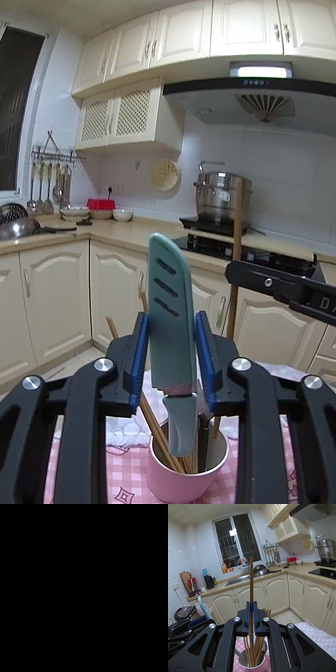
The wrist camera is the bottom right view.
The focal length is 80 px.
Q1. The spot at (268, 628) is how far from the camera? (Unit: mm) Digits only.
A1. 71

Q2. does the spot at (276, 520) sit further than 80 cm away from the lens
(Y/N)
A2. Y.

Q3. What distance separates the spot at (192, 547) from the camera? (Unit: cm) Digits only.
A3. 111.5

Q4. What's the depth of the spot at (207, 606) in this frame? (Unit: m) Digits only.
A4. 1.059

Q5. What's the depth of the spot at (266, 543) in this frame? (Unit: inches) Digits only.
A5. 59.3

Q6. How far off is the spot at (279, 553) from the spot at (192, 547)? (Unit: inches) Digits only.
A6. 74.8

